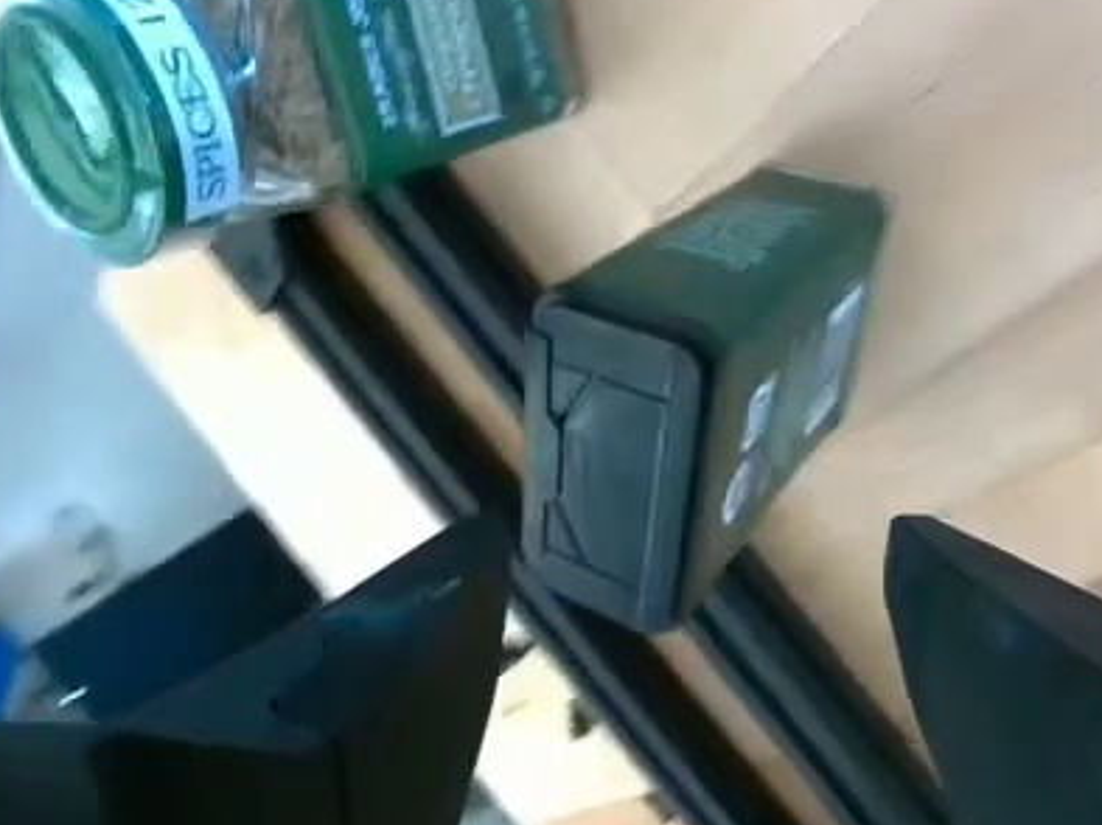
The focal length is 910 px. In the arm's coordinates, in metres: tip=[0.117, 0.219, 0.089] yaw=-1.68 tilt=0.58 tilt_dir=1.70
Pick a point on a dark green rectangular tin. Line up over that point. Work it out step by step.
Dark green rectangular tin: pixel (694, 340)
Going straight down, the gripper lands at: (922, 299)
Offset right in the picture: about -0.008 m
Offset up in the picture: about 0.022 m (measured parallel to the ground, though from here the point appears below the landing spot)
Picture right, in the arm's axes = (cos(yaw), sin(yaw)) = (cos(-1.68), sin(-1.68)) = (-0.109, -0.994)
Picture up, in the arm's axes = (-sin(yaw), cos(yaw)) = (0.994, -0.109)
Move = offset right * picture right + offset up * picture up = -0.008 * (-0.109, -0.994) + 0.022 * (0.994, -0.109) = (0.023, 0.006) m
Target = tip + move = (0.117, 0.219) + (0.023, 0.006) = (0.140, 0.225) m
Length of the move = sqrt(0.023^2 + 0.006^2) = 0.024 m
Lined up already (within 0.02 m)? 0.024 >= 0.02, so no
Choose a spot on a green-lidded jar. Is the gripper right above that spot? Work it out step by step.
Green-lidded jar: pixel (228, 82)
Going straight down, the gripper lands at: (922, 299)
Offset right in the picture: about -0.084 m
Offset up in the picture: about 0.048 m
Picture right, in the arm's axes = (cos(yaw), sin(yaw)) = (cos(-1.68), sin(-1.68)) = (-0.109, -0.994)
Picture up, in the arm's axes = (-sin(yaw), cos(yaw)) = (0.994, -0.109)
Move = offset right * picture right + offset up * picture up = -0.084 * (-0.109, -0.994) + 0.048 * (0.994, -0.109) = (0.057, 0.078) m
Target = tip + move = (0.117, 0.219) + (0.057, 0.078) = (0.174, 0.297) m
Length of the move = sqrt(0.057^2 + 0.078^2) = 0.097 m
Lined up (within 0.02 m)? 0.097 >= 0.02, so no
